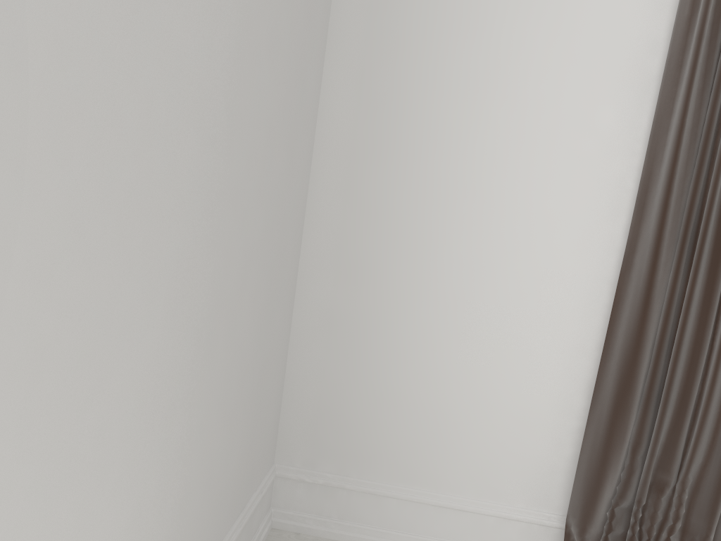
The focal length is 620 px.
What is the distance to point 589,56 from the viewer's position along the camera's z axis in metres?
1.85

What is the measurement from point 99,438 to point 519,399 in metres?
1.40

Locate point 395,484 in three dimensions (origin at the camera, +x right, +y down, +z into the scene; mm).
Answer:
(113, 694, 2028)

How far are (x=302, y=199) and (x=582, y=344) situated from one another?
972mm

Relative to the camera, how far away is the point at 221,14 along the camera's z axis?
3.52 feet

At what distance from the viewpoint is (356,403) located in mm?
2023

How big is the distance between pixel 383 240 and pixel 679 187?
0.86 m

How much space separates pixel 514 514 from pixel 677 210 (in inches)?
41.3

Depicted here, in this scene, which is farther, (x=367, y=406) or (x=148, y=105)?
(x=367, y=406)

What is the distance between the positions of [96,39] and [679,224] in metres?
1.60

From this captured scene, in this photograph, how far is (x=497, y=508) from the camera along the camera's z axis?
1989mm

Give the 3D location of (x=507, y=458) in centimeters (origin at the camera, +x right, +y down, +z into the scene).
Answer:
(47, 59, 198)

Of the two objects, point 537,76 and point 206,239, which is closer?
point 206,239

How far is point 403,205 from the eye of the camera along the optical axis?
1955 millimetres

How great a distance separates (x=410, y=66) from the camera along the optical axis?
1.92 m

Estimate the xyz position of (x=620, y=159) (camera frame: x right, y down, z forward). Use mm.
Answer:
(778, -331, 1866)

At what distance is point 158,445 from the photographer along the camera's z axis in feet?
3.51

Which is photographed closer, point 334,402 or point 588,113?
point 588,113

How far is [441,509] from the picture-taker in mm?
2012

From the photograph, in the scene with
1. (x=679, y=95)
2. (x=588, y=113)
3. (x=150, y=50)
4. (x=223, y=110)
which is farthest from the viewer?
(x=588, y=113)

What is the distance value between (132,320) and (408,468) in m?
1.34

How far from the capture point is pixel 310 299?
2.01 m

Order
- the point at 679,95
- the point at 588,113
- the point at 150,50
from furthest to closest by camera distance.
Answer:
the point at 588,113 → the point at 679,95 → the point at 150,50
